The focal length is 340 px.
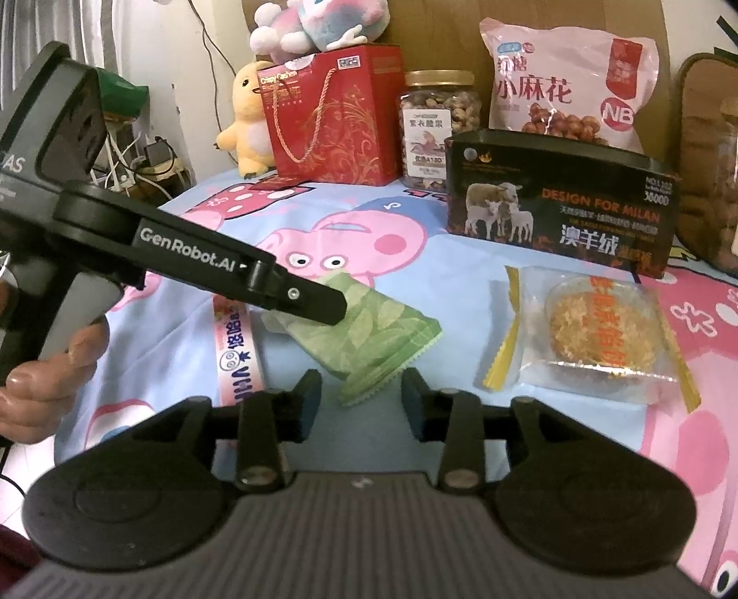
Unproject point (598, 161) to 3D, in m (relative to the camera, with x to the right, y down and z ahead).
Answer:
(0.170, -0.098, 0.189)

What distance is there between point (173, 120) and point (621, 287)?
0.887 metres

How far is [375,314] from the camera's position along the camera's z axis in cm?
17.4

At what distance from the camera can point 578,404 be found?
13.3 cm

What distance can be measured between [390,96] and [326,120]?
0.308 feet

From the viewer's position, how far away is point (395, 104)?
1.358 feet

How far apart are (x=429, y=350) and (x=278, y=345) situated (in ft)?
0.286

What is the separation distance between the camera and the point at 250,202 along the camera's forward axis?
1.467ft

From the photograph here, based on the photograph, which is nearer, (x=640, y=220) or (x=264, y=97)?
(x=640, y=220)

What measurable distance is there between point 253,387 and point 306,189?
14.61 inches

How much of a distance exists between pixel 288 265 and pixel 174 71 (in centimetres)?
69.7

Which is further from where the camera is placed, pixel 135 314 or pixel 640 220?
pixel 135 314

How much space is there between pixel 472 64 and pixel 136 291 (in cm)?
50.0

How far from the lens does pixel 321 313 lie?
5.99 inches

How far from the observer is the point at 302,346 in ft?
0.583

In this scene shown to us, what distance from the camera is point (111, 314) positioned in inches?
9.94

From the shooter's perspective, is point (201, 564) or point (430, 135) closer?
point (201, 564)

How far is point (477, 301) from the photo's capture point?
0.209m

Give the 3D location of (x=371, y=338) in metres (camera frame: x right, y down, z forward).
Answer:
(0.005, 0.019, 0.165)

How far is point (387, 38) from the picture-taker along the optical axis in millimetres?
423

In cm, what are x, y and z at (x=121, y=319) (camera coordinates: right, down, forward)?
(-20.8, 1.8, 24.6)

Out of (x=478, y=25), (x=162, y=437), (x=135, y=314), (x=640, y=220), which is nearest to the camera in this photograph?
(x=162, y=437)

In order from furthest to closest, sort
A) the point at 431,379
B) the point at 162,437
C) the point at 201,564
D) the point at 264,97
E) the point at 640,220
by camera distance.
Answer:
the point at 264,97, the point at 640,220, the point at 431,379, the point at 162,437, the point at 201,564
